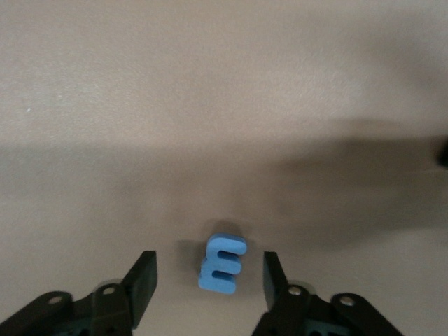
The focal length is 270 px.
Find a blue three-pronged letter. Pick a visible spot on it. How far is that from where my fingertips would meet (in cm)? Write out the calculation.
Where the fingertips would meet: at (209, 273), depth ≈ 16.4 cm
Blue three-pronged letter: at (222, 263), depth ≈ 16.6 cm
Ahead = object depth - fingertip depth = 16.6 - 16.4 = 0.2 cm
Right of the fingertips ≈ 0.8 cm
Down from the fingertips ≈ -0.6 cm
Straight-line distance = √(ahead² + right² + down²) = √(0.2² + 0.8² + (-0.6)²) = 1.0 cm
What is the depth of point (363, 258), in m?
0.177
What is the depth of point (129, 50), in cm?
15.2
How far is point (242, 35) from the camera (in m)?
0.153
